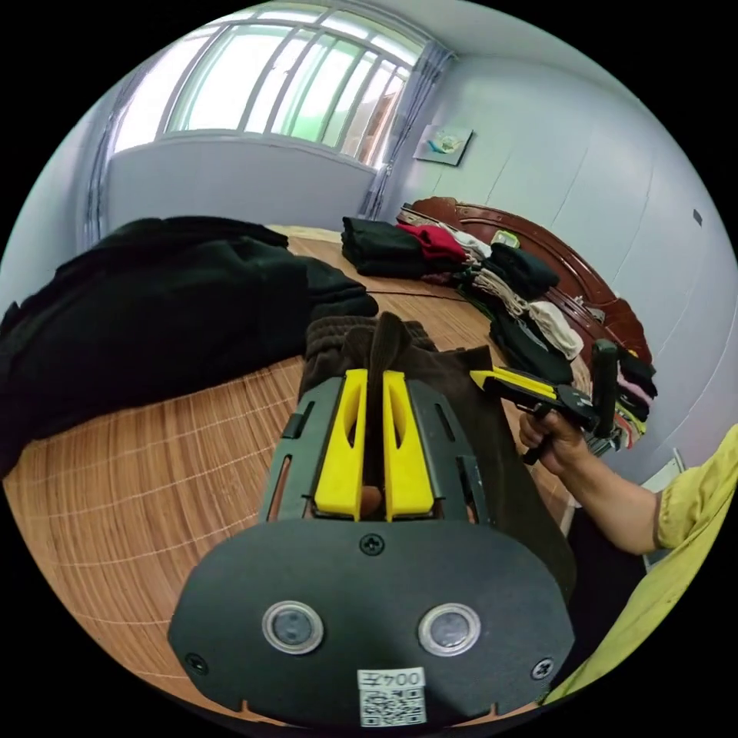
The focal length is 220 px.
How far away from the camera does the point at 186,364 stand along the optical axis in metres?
0.226

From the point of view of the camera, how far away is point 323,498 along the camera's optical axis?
62 millimetres

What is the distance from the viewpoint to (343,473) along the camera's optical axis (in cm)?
7.0

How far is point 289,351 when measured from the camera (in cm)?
33.8

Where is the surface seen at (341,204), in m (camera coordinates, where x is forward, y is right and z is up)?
(1.739, -0.289, 1.701)

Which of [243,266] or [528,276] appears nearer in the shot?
[243,266]

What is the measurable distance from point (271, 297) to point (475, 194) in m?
2.031

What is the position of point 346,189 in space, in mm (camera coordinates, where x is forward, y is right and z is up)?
(1649, -240, 1824)

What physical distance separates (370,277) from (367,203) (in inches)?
68.74

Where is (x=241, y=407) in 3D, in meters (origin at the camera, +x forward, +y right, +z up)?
(0.254, -0.170, -0.041)

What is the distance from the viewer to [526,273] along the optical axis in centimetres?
80.6

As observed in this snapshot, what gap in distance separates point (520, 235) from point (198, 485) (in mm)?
1988

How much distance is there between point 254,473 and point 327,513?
7.65 inches

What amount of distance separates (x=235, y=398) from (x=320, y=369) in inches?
4.90

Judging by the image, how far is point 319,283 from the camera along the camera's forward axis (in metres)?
0.451

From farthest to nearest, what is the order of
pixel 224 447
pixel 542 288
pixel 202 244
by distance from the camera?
pixel 542 288
pixel 202 244
pixel 224 447

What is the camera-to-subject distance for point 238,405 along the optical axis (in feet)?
0.837

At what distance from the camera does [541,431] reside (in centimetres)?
22.9

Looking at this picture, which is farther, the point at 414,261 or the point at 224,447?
the point at 414,261

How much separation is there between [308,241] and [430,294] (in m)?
0.659

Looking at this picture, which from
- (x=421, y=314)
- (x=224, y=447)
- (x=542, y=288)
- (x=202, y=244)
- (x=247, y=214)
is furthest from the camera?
(x=247, y=214)

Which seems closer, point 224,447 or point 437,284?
point 224,447

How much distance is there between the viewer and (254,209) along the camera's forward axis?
1363 mm
